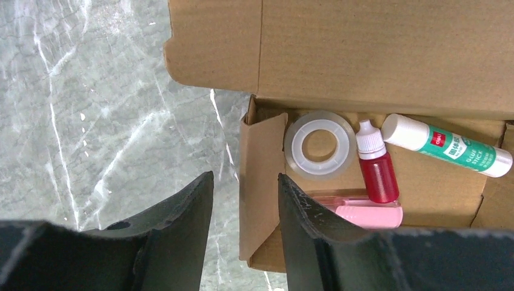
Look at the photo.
Question: I'd like to know the distance between the box at x=363, y=59 and the tape roll at x=318, y=120.
A. 6.1 cm B. 21.2 cm C. 11.4 cm D. 39.7 cm
Answer: A

Question: Tell me how wide the red bottle at x=375, y=162 is.
A. 6.1 cm B. 10.6 cm C. 3.5 cm D. 2.0 cm
Answer: D

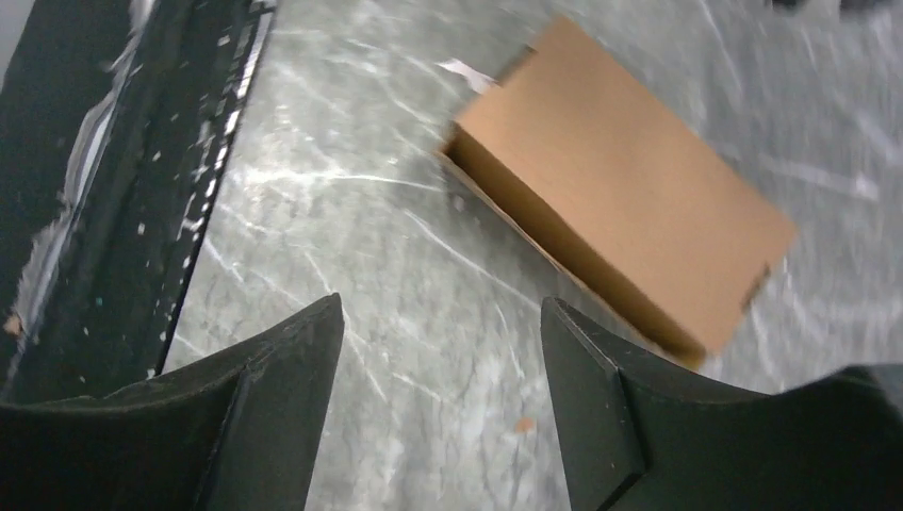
Question: Tell me how wide the cardboard at x=578, y=157 is.
A. 4.7 cm B. 22.6 cm C. 10.3 cm
Answer: C

